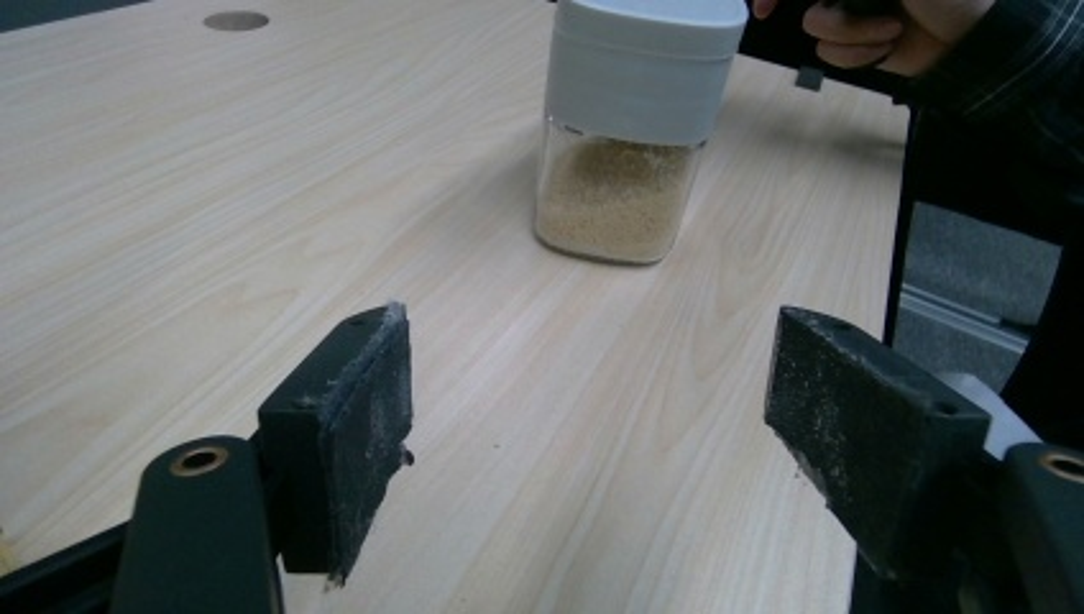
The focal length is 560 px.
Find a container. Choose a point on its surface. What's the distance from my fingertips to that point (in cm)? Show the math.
Where the fingertips would meet: at (589, 343), depth ≈ 11.4 cm
Container: at (642, 52), depth ≈ 20.4 cm
Forward = object depth - fingertip depth = 20.4 - 11.4 = 9.0 cm
Right of the fingertips ≈ 2.8 cm
Down from the fingertips ≈ -10.1 cm
Distance = sqrt(forward^2 + right^2 + down^2) = sqrt(9.0^2 + 2.8^2 + (-10.1)^2) = 13.8 cm
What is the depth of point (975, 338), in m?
1.176
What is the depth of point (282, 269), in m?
0.249
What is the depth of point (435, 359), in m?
0.223
